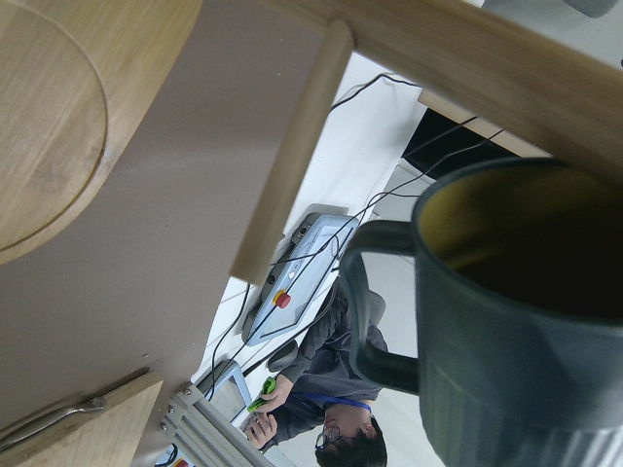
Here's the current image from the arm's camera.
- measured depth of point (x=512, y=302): 0.095 meters
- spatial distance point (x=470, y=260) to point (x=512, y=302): 0.042 meters
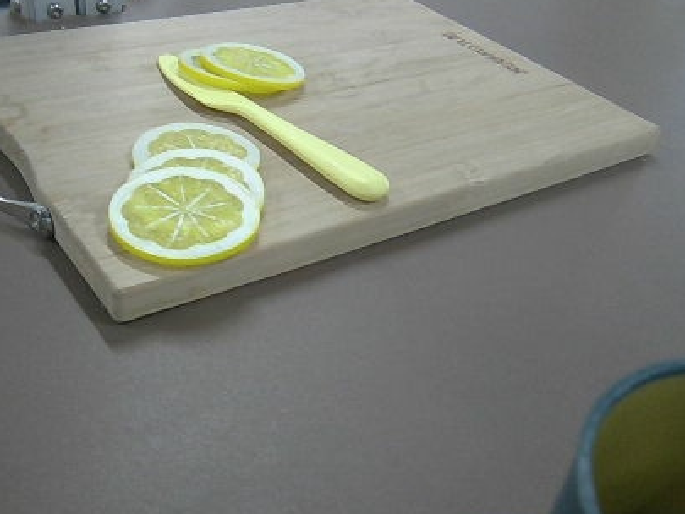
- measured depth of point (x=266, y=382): 0.271 meters
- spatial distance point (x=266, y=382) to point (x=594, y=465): 0.128 meters
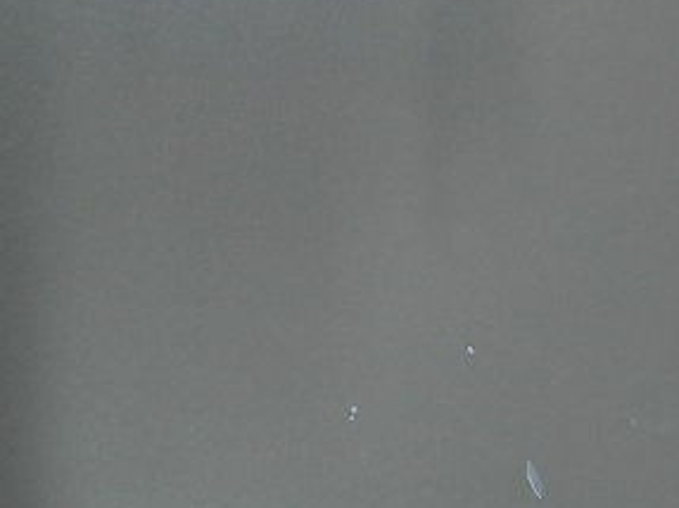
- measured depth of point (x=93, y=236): 0.364 meters
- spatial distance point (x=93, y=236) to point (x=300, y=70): 0.090 meters
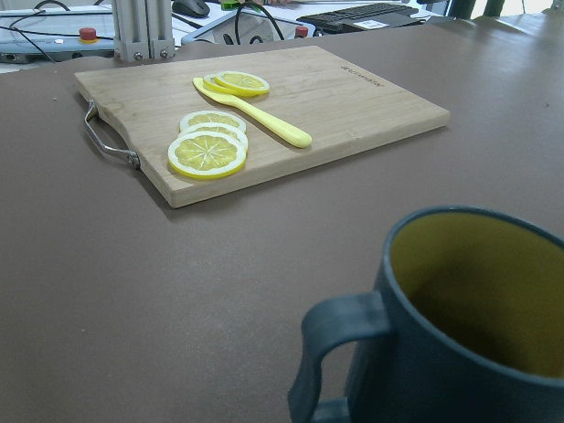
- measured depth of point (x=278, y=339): 0.229 meters
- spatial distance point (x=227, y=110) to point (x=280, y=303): 0.226 meters
